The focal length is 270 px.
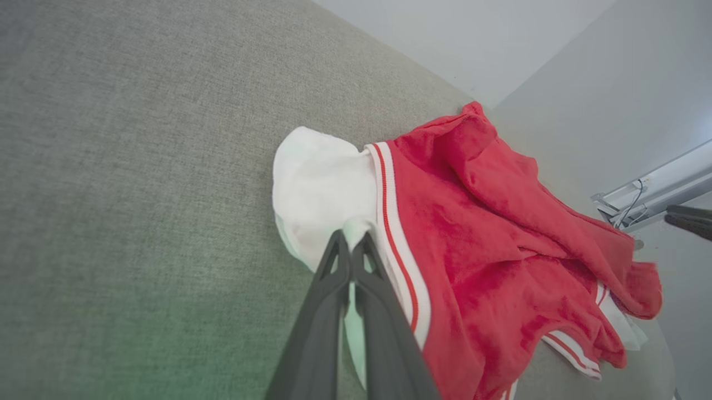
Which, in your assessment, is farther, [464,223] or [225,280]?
[464,223]

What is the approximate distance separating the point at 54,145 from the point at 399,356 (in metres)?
0.151

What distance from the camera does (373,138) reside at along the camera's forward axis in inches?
7.97

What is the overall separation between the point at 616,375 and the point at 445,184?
24.0cm

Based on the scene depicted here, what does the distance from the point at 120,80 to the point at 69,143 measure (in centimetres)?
4.3

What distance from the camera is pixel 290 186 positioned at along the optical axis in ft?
0.451

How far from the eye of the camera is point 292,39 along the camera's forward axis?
22.3 centimetres

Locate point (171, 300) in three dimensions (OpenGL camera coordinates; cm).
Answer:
(-7.2, -4.2, -10.5)

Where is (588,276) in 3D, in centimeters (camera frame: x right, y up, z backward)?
(22.9, -8.1, -25.9)

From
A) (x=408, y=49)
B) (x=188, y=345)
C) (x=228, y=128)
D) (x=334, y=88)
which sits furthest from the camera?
(x=408, y=49)

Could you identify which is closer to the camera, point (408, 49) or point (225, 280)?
point (225, 280)

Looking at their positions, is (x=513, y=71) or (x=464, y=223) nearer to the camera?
(x=464, y=223)

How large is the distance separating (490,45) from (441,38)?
117 mm

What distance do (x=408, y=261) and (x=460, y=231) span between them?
0.191ft

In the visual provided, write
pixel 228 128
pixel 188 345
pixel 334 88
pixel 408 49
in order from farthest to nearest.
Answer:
pixel 408 49 → pixel 334 88 → pixel 228 128 → pixel 188 345

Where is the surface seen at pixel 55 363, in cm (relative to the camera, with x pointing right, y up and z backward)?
(-9.9, -5.6, -8.3)

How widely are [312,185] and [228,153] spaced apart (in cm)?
4.7

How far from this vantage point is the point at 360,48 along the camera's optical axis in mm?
279

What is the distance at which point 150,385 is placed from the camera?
0.304 ft

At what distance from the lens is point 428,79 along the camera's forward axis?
12.62 inches

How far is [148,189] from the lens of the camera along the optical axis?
0.117m

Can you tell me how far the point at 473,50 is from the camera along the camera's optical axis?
1.942 feet

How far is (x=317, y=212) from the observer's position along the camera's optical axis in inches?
5.25
